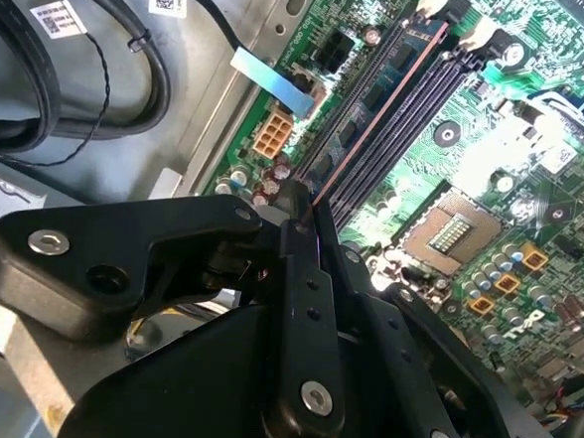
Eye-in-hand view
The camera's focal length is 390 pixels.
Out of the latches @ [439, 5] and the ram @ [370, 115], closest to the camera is the latches.
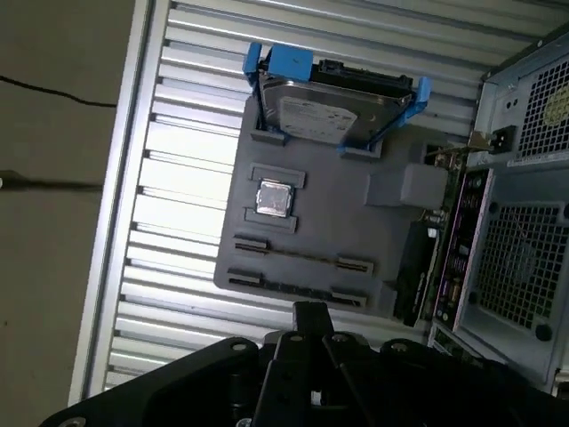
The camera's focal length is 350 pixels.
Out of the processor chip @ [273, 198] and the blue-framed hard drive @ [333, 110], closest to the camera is the blue-framed hard drive.
